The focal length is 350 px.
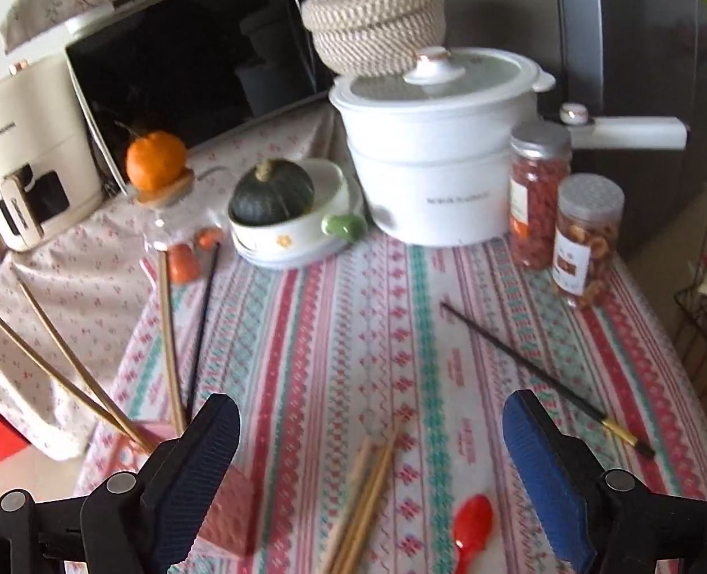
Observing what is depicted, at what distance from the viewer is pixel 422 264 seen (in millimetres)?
463

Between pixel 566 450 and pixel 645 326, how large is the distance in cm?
33.8

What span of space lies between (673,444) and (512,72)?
39.6 cm

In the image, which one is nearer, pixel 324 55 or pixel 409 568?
pixel 409 568

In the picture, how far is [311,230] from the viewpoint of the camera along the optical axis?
1.510 feet

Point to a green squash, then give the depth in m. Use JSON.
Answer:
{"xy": [283, 207], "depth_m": 0.464}

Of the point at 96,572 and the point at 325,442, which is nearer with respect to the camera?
the point at 96,572

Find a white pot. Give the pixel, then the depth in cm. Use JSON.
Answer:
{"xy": [429, 156], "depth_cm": 37.9}

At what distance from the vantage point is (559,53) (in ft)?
1.612

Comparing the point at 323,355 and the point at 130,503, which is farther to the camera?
the point at 323,355

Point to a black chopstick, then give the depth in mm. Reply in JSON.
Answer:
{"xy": [542, 375], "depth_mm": 318}

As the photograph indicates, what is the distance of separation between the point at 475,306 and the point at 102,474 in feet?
1.397

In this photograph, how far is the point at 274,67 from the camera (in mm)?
578

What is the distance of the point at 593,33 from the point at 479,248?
0.358m

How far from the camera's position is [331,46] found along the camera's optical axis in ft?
1.375

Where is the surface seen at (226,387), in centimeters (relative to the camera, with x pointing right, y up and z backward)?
(-12.9, -10.1, -39.4)

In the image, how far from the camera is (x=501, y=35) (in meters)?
0.571

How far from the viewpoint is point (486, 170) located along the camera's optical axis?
383mm

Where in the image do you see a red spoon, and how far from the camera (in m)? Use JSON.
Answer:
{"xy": [463, 538], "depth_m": 0.238}

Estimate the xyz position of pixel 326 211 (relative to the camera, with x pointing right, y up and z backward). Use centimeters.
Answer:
(-3.1, 8.4, -45.9)

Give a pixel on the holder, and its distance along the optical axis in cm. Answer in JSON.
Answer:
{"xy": [227, 510], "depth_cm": 26.2}

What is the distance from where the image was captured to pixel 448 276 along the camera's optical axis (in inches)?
17.29
